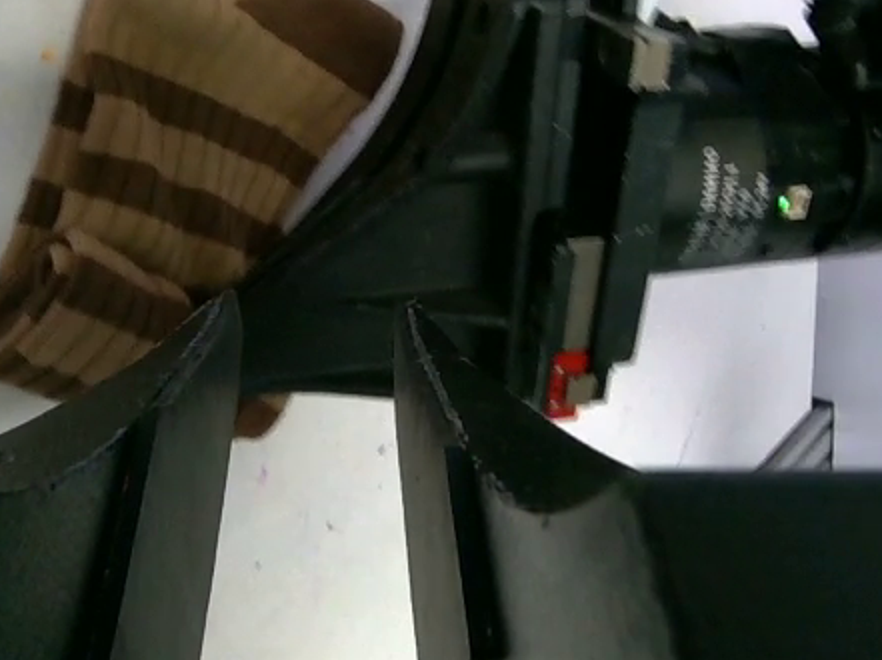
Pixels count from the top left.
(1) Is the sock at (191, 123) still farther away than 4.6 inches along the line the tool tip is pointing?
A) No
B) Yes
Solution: A
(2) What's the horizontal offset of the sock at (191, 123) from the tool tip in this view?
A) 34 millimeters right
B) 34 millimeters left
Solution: B
